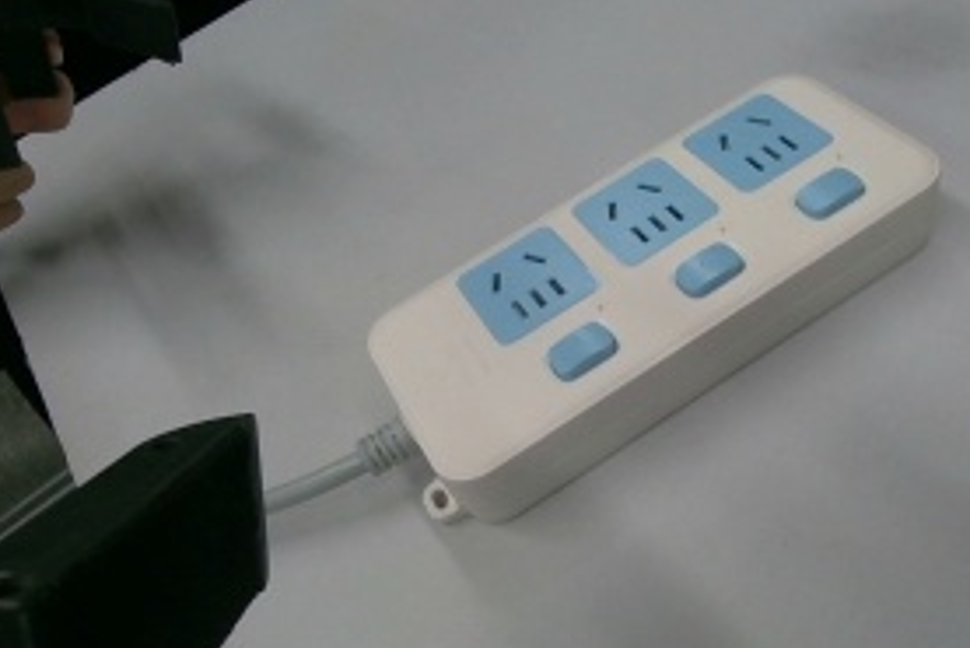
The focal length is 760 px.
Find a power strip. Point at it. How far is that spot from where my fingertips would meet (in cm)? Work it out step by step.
Where the fingertips would meet: pixel (608, 425), depth ≈ 11.2 cm
Power strip: pixel (562, 341), depth ≈ 20.8 cm
Ahead = object depth − fingertip depth = 20.8 − 11.2 = 9.6 cm
Right of the fingertips ≈ -0.5 cm
Down from the fingertips ≈ -1.7 cm
Straight-line distance = √(ahead² + right² + down²) = √(9.6² + (-0.5)² + (-1.7)²) = 9.8 cm
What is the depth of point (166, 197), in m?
0.39
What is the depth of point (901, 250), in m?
0.23
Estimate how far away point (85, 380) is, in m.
0.32
